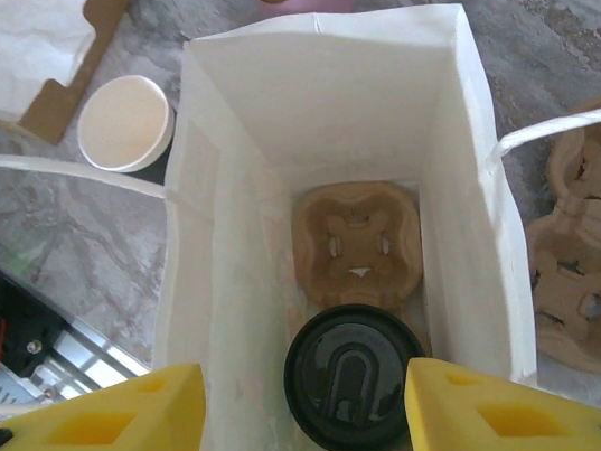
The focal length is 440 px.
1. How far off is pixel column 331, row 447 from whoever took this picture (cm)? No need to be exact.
About 25 cm from the camera.
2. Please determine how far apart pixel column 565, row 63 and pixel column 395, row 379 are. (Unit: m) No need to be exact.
About 0.35 m apart.
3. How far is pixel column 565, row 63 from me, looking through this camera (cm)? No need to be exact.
Pixel column 565, row 63 sits about 41 cm away.
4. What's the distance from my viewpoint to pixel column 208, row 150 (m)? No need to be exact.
It's about 0.20 m away.
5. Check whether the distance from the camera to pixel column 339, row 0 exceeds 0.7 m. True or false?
False
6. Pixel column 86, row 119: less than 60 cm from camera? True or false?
True
